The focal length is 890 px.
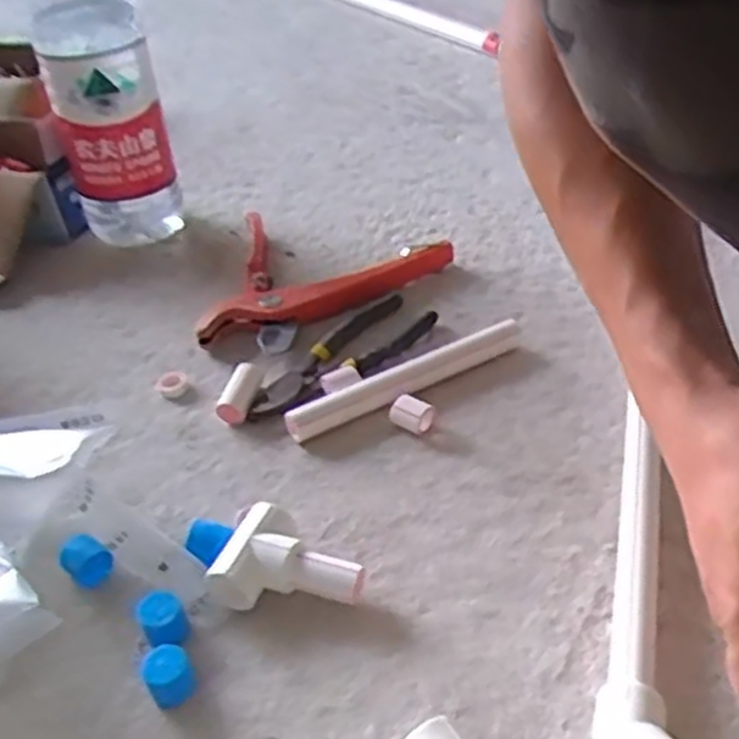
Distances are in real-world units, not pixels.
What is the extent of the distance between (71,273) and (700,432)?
0.57 meters

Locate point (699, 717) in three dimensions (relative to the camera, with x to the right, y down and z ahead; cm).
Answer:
(15.3, 16.1, 40.9)

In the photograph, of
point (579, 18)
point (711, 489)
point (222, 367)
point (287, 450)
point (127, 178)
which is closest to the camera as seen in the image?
point (579, 18)

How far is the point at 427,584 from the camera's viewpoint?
48.4 centimetres

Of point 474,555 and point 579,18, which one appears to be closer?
point 579,18

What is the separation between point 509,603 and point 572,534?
59 mm

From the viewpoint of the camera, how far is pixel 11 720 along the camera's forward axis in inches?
16.93

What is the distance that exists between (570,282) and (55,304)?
1.378 ft

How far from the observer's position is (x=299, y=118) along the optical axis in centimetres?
101.7

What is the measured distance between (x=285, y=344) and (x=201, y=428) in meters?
0.09

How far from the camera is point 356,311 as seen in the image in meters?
0.68

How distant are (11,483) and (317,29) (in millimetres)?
970

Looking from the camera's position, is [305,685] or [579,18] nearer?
[579,18]

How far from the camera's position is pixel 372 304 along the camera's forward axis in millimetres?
685

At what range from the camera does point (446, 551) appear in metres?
0.50

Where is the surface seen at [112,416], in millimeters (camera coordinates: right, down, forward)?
(-156, 29, 546)

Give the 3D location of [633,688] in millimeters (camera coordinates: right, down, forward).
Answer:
(117, 142, 394)

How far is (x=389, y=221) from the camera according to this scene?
0.80 metres

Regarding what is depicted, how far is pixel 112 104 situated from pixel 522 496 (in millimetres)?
463

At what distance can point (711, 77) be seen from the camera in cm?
20.5

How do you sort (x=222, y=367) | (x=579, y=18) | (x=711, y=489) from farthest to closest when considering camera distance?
(x=222, y=367) > (x=711, y=489) > (x=579, y=18)

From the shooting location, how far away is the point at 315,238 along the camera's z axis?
79.4 centimetres
